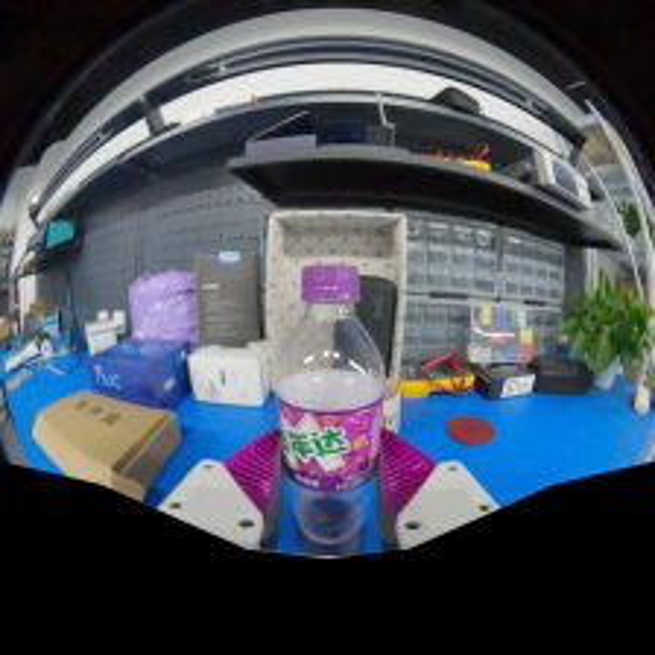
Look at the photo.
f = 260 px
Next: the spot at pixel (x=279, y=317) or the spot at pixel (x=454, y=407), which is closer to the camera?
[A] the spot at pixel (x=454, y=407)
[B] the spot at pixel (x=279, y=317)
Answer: A
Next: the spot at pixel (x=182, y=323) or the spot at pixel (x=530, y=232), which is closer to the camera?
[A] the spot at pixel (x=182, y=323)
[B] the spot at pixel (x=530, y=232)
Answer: A
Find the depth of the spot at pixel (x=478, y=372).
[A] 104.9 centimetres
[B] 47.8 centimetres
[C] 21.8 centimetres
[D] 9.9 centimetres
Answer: B
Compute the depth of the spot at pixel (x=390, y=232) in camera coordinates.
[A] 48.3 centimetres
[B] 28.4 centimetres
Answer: A
